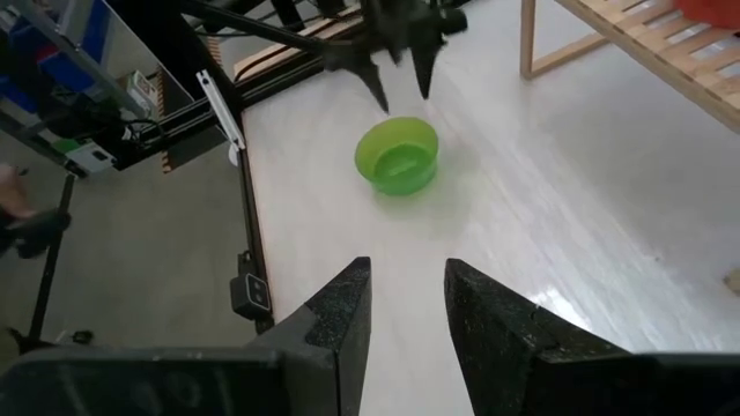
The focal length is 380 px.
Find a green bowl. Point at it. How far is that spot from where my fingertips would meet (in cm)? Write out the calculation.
Where the fingertips would meet: pixel (412, 274), depth ≈ 10.9 cm
Green bowl: pixel (399, 145), depth ≈ 56.9 cm
Forward = object depth - fingertip depth = 56.9 - 10.9 = 46.0 cm
Right of the fingertips ≈ 2.4 cm
Down from the fingertips ≈ -11.8 cm
Total distance = sqrt(forward^2 + right^2 + down^2) = sqrt(46.0^2 + 2.4^2 + (-11.8)^2) = 47.5 cm
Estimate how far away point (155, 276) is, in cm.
192.5
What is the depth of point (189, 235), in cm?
200.6
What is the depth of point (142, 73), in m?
2.981
